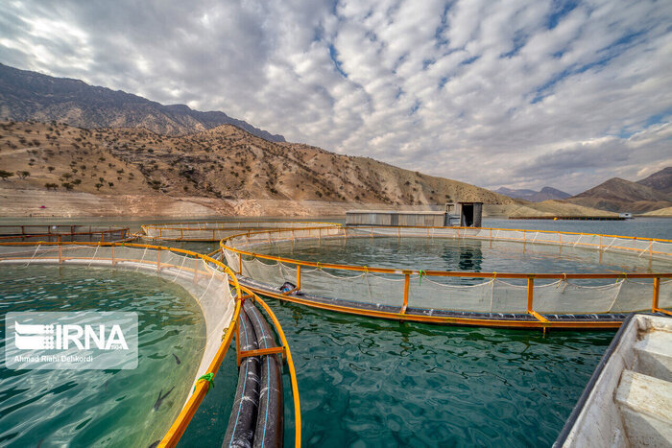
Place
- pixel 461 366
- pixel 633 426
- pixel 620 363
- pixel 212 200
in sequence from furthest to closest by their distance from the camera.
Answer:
pixel 212 200 > pixel 461 366 > pixel 620 363 > pixel 633 426

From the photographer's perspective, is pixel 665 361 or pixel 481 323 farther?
pixel 481 323

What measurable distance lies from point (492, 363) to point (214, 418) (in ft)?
21.1

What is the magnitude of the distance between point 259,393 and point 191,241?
93.4ft

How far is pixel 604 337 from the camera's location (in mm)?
7727

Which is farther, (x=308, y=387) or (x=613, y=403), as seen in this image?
(x=308, y=387)

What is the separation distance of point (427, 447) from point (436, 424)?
1.70 ft

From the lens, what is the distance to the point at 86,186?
196 feet

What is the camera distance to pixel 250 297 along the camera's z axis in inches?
319

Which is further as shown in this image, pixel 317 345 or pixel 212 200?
pixel 212 200

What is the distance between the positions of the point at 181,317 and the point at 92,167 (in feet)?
279

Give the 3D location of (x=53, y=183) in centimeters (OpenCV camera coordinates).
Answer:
(-6288, -897, 5531)

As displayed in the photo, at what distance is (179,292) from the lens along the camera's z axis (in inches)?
448

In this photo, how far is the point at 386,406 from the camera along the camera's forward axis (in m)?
4.88

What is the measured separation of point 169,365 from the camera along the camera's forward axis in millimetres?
6078

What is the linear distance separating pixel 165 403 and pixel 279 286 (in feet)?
21.0

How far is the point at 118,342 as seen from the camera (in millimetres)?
7254

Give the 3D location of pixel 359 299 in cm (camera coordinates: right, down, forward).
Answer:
(90, 289, 948)

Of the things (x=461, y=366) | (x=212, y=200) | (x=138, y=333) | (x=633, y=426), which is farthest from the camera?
(x=212, y=200)

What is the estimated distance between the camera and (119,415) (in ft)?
15.0

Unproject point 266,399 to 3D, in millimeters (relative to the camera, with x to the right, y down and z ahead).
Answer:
(-1079, 2724, 3855)

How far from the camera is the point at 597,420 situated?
3.18 metres

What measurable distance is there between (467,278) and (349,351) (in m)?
10.2
